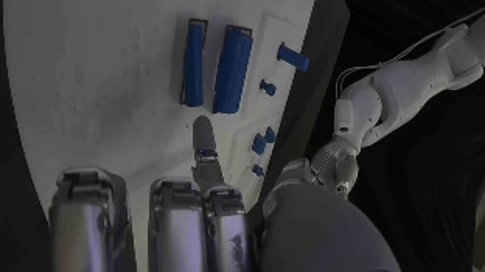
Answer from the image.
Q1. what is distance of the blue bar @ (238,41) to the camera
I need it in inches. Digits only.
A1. 6.6

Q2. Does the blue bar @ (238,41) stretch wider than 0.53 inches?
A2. yep

